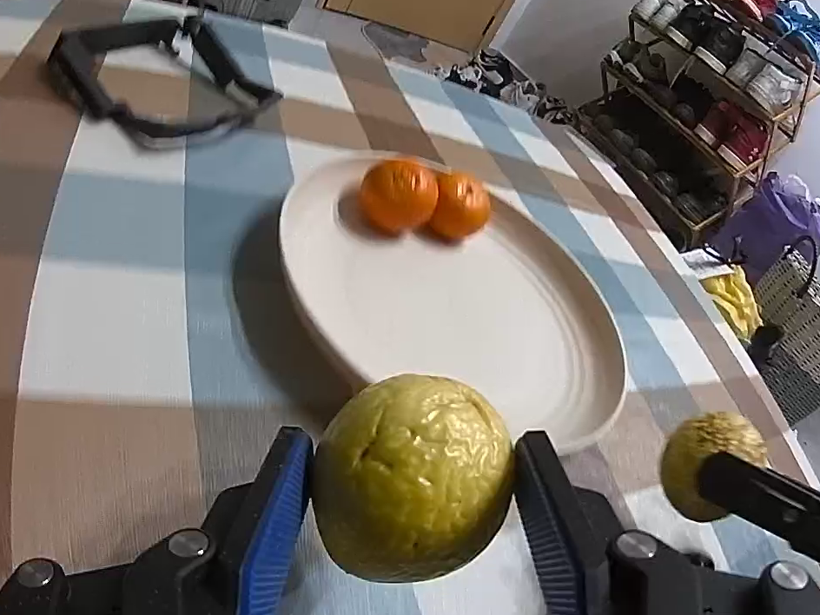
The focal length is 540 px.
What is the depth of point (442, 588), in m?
0.171
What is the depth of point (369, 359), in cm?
22.6
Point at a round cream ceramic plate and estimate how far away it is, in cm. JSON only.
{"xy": [501, 312], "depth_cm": 29.5}
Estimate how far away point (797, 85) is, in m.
1.154
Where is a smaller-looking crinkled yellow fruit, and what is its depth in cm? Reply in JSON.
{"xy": [414, 461], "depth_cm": 9.5}
